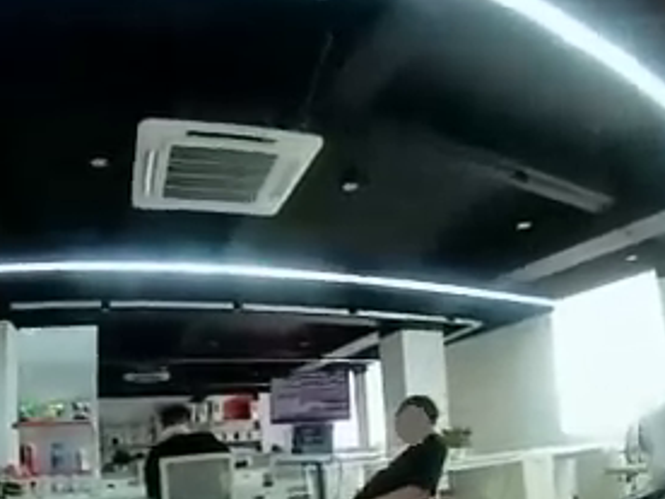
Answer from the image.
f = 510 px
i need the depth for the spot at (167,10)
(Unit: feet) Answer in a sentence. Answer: The camera sees the spot at (167,10) at a depth of 6.6ft.
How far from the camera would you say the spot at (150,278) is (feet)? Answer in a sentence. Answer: The distance between the camera and the spot at (150,278) comes out to 15.2ft.
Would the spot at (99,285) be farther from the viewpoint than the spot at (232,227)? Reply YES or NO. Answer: YES
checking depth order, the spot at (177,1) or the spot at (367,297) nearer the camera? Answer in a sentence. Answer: Comparing the spot at (177,1) with the spot at (367,297), the nearer to the camera is the spot at (177,1).
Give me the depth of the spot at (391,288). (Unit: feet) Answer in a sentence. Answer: Judging by eye, the spot at (391,288) is 17.0ft from the camera.
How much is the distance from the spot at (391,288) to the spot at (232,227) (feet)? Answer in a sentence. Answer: The segment joining the spot at (391,288) and the spot at (232,227) has a length of 6.4ft.
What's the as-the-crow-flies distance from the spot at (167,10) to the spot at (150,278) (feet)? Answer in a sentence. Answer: The estimated distance from the spot at (150,278) to the spot at (167,10) is 10.1ft.
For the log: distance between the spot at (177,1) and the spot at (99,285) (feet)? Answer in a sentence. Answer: Measured in 3D, the distance from the spot at (177,1) to the spot at (99,285) is 10.9ft.
